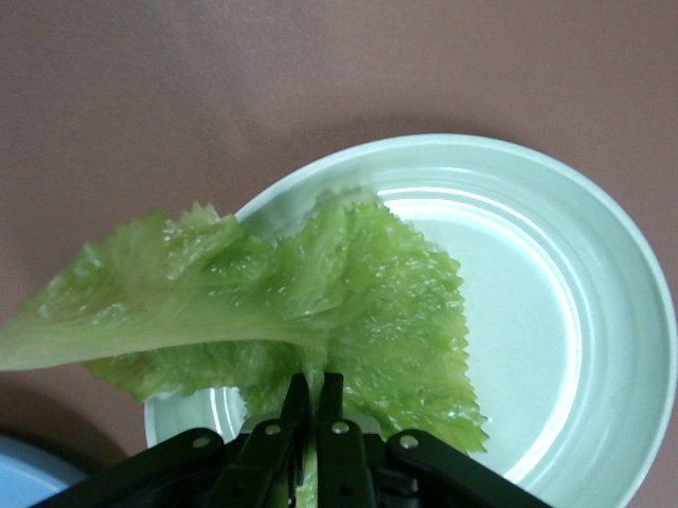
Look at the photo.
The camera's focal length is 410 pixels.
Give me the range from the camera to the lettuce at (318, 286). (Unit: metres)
0.145

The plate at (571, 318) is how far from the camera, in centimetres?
16.8

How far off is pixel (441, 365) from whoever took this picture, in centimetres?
15.7

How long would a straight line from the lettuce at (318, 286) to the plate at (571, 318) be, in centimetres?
10.6

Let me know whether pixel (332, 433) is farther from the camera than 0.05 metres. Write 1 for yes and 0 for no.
1

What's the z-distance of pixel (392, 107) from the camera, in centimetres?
15.2

